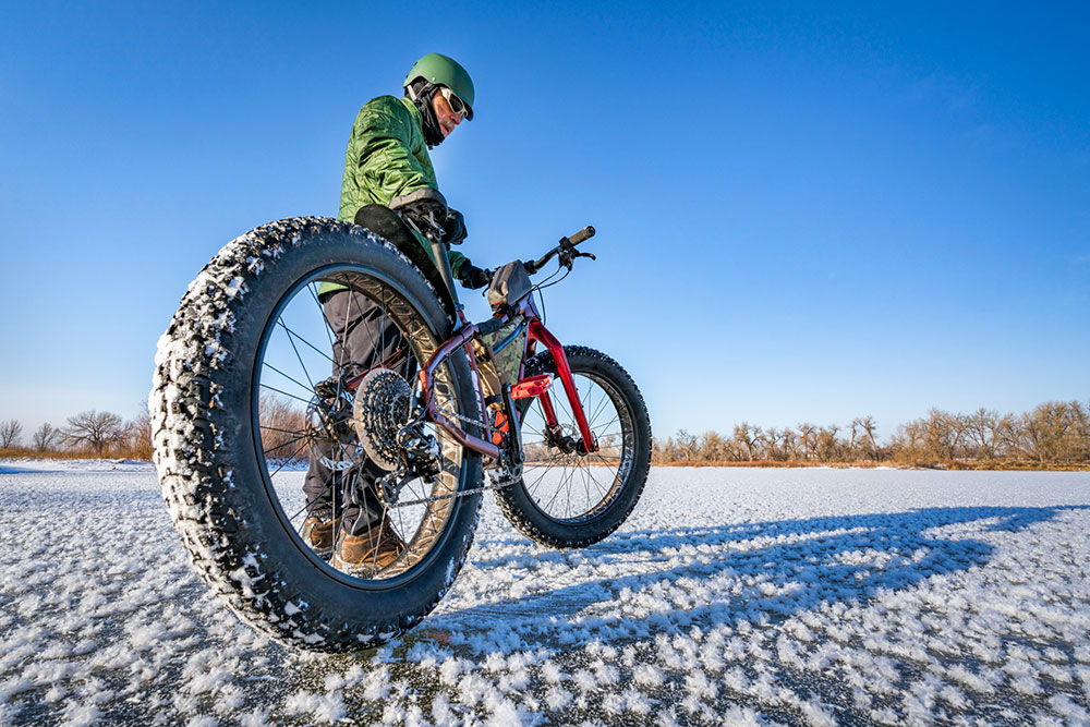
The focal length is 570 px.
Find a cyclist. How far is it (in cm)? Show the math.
Pixel: (355, 315)
Edge pixels: (338, 564), (430, 53)
Apparent size = √((430 − 338)² + (564 − 53)²) = 519 px
True size ≈ 165.3 cm
Depth = focal length × true size ÷ apparent size = 570 × 165.3 ÷ 519 = 181.5 cm
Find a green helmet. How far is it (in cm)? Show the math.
Pixel: (444, 77)
Edge pixels: (416, 61), (472, 94)
Apparent size = √((472 − 416)² + (94 − 61)²) = 65 px
True size ≈ 25.6 cm
Depth = focal length × true size ÷ apparent size = 570 × 25.6 ÷ 65 = 224.5 cm
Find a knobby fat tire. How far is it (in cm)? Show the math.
Pixel: (231, 452)
Edge pixels: (241, 237), (323, 649)
Apparent size = √((323 − 241)² + (649 − 237)²) = 420 px
True size ≈ 76.3 cm
Depth = focal length × true size ÷ apparent size = 570 × 76.3 ÷ 420 = 103.5 cm
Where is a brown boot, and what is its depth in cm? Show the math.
Pixel: (370, 549)
Edge pixels: (332, 564), (400, 537)
Apparent size = √((400 − 332)² + (564 − 537)²) = 73 px
True size ≈ 21.0 cm
Depth = focal length × true size ÷ apparent size = 570 × 21.0 ÷ 73 = 164.0 cm
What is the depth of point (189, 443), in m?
0.984
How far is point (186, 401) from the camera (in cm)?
99.7
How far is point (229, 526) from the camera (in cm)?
98.2
